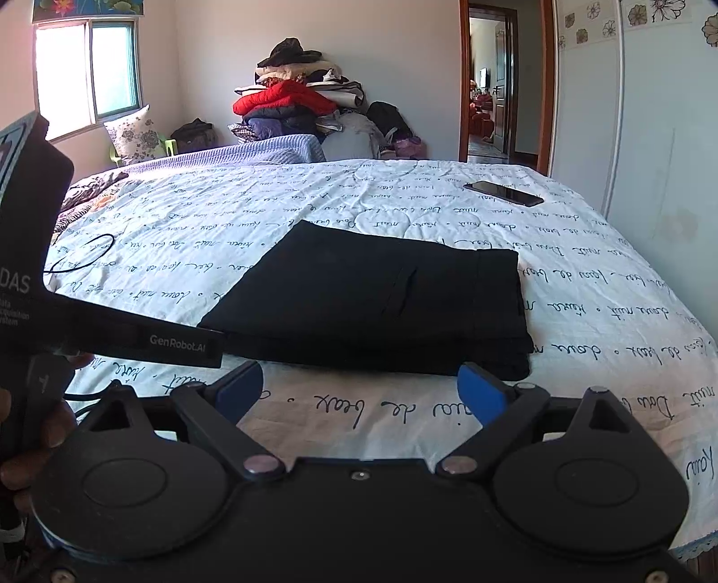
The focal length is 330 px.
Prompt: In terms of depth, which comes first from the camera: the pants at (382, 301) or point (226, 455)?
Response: The nearer one is point (226, 455).

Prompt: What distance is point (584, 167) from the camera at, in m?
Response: About 1.049 m from the camera.

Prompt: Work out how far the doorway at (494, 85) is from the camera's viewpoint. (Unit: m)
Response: Roughly 3.717 m from the viewpoint.

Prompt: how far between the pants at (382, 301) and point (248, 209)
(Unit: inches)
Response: Roughly 15.8 in in a straight line.

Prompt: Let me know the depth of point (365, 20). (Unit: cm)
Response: Point (365, 20) sits about 204.5 cm away.

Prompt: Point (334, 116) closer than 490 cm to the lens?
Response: yes

